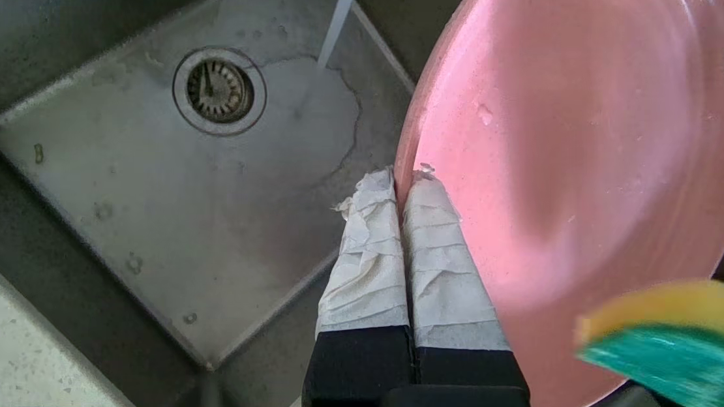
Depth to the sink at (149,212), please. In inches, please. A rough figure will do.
20
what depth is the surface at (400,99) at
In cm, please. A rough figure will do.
64
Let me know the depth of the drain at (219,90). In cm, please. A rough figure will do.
56
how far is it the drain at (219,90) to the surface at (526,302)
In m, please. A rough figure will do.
0.49
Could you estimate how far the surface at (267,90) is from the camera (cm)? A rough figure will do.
58
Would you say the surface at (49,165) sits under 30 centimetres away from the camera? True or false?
false
